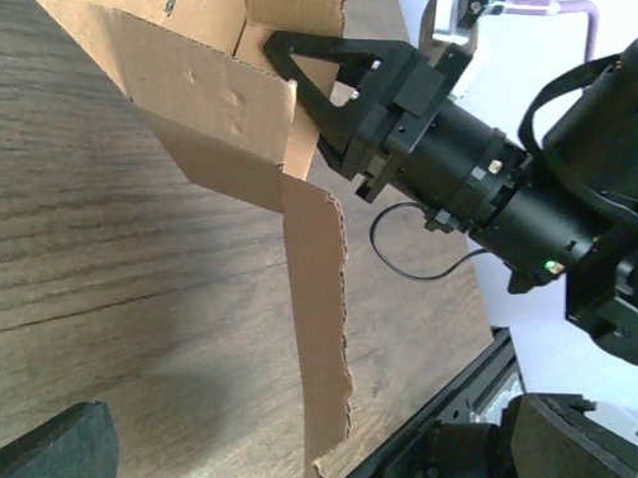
> What's the camera depth reading for the spot at pixel [522, 196]? Tell me briefly.
That's 25 centimetres.
> From this vantage point, how far off is the spot at pixel [627, 340]? Tell me briefly.
Approximately 25 centimetres.
> How far from the camera would you say the spot at pixel [33, 425] is? Tell me briefly.
23 centimetres or so.
> What's the z-distance of the spot at pixel [366, 37] from the camera? Tell me briefly.
Roughly 61 centimetres from the viewpoint.
> How far is the spot at pixel [306, 158] to the spot at pixel [33, 425]? Tell me briefly.
About 19 centimetres, straight-line.
